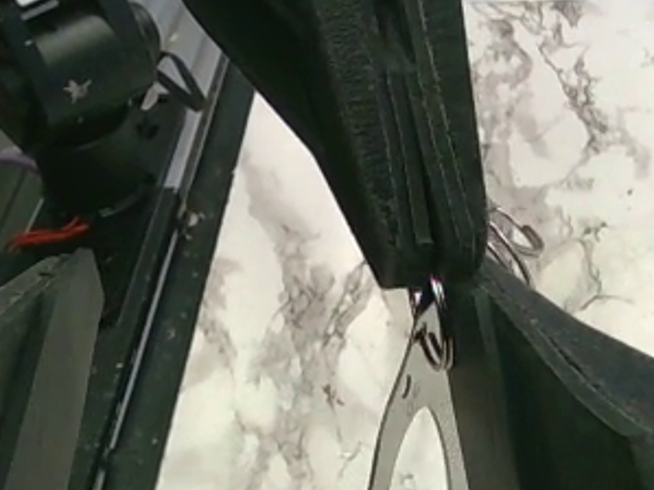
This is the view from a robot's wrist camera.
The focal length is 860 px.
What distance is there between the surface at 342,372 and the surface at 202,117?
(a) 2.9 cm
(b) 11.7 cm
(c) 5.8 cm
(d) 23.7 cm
d

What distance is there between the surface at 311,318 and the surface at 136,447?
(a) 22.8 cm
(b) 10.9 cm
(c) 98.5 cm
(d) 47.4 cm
b

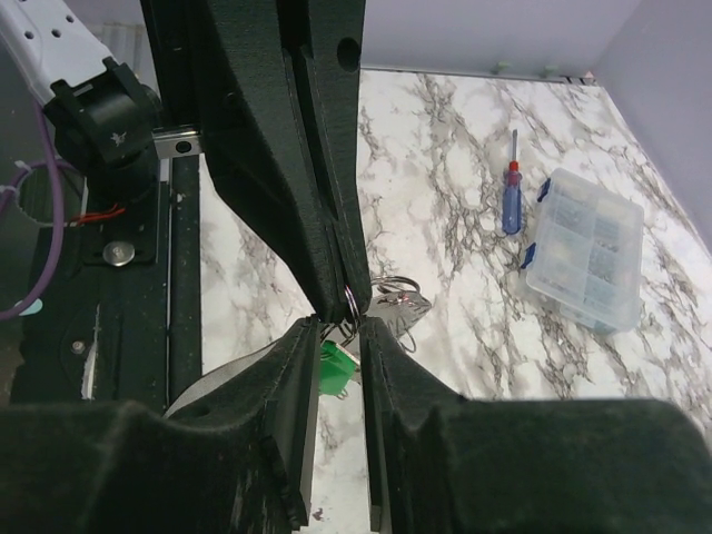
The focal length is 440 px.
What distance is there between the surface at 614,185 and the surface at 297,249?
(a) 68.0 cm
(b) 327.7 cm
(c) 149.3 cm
a

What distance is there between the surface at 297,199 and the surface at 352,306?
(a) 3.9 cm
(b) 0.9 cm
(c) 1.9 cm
a

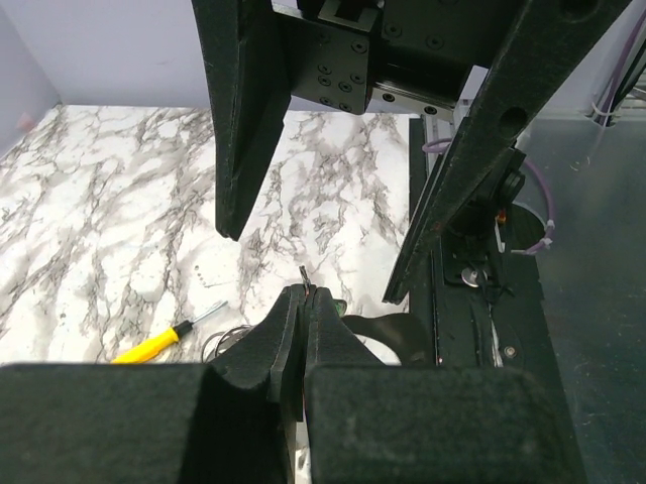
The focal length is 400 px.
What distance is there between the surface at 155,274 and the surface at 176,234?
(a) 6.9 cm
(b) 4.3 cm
a

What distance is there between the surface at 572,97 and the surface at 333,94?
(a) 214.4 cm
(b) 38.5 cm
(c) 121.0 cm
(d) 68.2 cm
d

